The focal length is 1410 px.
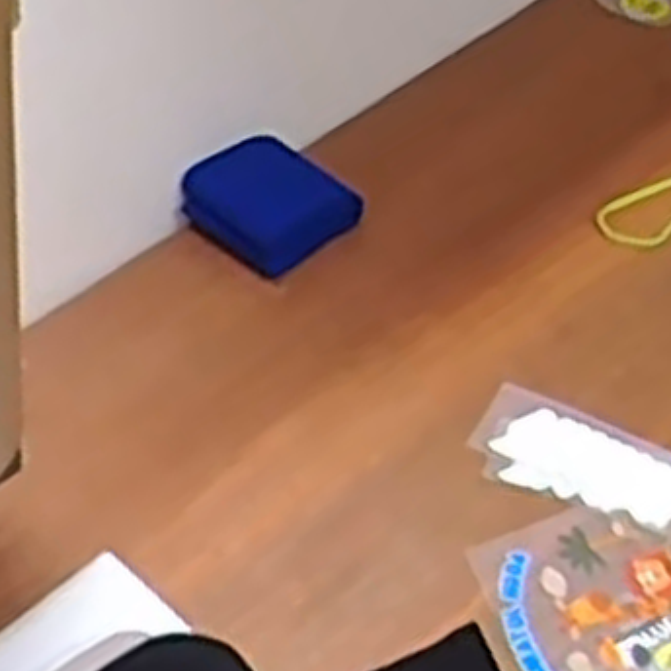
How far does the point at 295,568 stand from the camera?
38.19 inches

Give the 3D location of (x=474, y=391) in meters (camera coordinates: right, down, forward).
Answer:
(0.104, 0.041, 1.052)

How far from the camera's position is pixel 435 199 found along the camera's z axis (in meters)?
1.208

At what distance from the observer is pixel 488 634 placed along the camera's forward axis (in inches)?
36.25

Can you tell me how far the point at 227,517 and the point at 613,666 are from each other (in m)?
0.278

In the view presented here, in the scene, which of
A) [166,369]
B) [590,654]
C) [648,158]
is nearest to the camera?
[590,654]

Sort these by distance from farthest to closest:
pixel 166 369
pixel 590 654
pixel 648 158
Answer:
pixel 648 158, pixel 166 369, pixel 590 654

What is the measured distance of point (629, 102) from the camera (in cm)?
131.5

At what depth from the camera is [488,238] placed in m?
1.165

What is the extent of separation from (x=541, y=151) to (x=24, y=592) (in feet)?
1.956

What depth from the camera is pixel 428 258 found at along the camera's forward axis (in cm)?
114.5

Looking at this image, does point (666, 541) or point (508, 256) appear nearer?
point (666, 541)

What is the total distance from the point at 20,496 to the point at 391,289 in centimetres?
32.2

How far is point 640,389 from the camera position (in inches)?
41.15

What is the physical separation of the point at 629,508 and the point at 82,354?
0.418 metres

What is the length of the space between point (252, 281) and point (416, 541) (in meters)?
0.277

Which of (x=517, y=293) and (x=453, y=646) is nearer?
(x=453, y=646)

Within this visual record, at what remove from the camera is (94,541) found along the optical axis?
99.4 centimetres

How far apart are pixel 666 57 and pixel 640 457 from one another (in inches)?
19.46

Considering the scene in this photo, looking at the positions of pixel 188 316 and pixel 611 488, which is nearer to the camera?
pixel 611 488

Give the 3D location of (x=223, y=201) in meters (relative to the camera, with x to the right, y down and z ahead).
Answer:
(-0.091, -0.109, 1.149)

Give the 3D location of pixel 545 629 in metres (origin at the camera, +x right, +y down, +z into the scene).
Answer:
(0.136, 0.188, 0.921)

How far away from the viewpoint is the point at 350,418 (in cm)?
103.4
